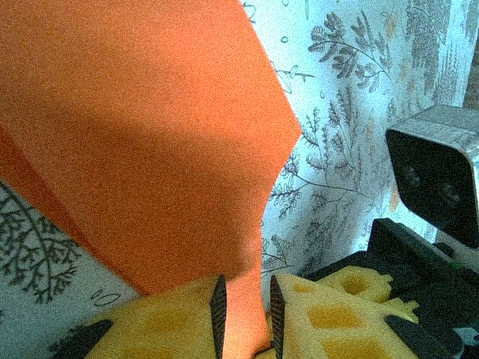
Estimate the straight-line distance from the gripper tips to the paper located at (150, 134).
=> The gap is 5.7 cm.
